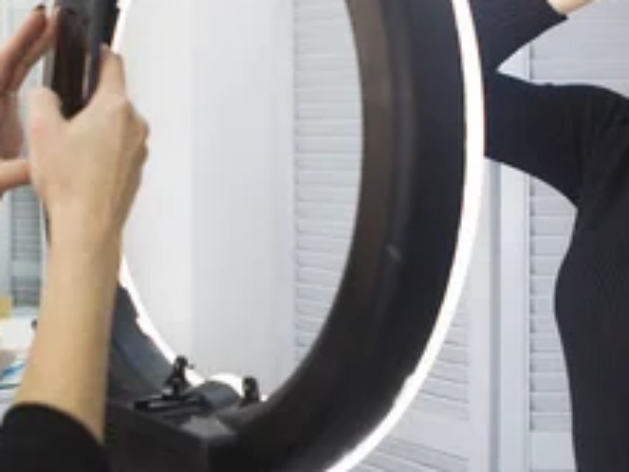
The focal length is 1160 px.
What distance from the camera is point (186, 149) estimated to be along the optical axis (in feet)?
7.54

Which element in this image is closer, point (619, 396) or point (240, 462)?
point (240, 462)

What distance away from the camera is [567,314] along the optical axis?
1274 mm

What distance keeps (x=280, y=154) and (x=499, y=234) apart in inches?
19.1

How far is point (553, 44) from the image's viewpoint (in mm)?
1784

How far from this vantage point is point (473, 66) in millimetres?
635

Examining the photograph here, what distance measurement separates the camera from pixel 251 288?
235cm

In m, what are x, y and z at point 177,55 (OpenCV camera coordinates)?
(-0.28, -0.36, 2.29)

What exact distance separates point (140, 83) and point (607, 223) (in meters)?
1.37

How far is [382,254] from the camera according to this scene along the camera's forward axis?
616mm

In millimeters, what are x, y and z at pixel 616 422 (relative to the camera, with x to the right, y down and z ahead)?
(308, 189, 1217)

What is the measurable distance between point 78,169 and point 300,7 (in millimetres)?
1456

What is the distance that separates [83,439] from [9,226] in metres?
1.89

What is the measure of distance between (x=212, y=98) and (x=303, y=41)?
288 millimetres

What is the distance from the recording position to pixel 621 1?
1756 millimetres

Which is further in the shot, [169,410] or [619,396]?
[619,396]

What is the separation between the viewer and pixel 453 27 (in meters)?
0.62

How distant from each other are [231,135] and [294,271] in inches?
13.4

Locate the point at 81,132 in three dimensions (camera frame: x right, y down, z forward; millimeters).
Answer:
(-138, -62, 676)

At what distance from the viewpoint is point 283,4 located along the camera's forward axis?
2.10m

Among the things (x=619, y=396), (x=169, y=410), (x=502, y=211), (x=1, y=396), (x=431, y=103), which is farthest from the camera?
(x=1, y=396)

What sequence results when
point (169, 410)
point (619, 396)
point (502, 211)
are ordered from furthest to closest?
point (502, 211), point (619, 396), point (169, 410)

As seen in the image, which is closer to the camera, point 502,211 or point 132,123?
point 132,123
